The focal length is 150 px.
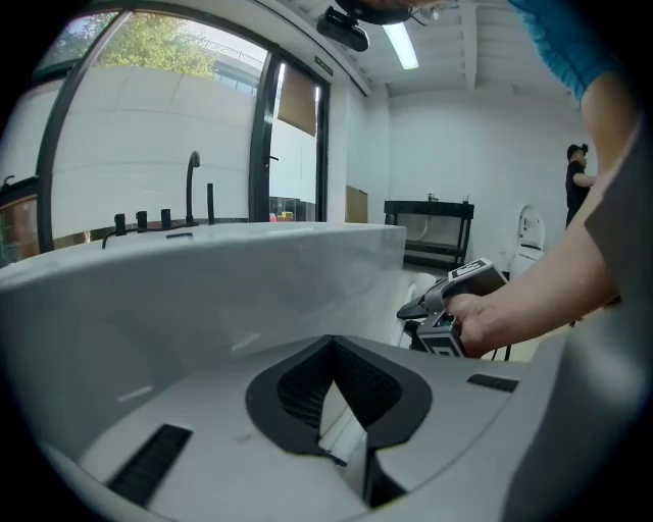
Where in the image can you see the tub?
(205,276)

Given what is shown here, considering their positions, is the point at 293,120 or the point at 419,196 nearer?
the point at 293,120

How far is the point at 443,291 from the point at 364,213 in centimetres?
211.0

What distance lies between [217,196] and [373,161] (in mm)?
2075

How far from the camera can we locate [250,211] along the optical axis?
4.097 ft

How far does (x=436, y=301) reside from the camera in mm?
219

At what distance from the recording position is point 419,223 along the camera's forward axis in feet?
6.568

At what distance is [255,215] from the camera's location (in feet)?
4.165

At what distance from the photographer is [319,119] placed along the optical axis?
5.273ft

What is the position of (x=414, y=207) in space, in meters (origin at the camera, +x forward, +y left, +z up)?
(1.588, -0.967, 0.577)

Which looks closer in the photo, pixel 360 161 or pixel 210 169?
pixel 210 169

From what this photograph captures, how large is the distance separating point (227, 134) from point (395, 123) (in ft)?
7.710

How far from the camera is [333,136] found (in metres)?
1.689

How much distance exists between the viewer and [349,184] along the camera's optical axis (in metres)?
1.794

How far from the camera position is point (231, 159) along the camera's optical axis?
101.3 cm

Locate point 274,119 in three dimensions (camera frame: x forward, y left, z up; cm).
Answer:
(117.3, 54.9, 137.4)

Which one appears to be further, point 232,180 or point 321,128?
point 321,128

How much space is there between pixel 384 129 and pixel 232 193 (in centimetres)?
223.6
